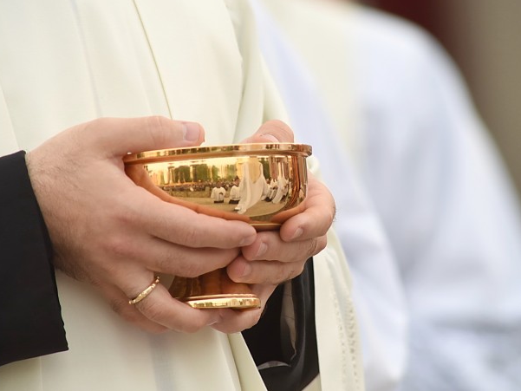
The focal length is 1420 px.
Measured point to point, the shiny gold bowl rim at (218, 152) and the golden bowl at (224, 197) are 3 cm apart.
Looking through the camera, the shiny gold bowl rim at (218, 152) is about 104 cm away.
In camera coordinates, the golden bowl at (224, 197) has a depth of 104 cm.
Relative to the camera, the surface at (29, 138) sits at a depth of 112 cm.
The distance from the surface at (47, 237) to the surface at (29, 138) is 11 cm.
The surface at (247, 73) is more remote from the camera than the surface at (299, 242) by 19 cm.
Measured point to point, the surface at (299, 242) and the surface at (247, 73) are 24 cm apart.
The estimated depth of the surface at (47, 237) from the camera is 106 cm.
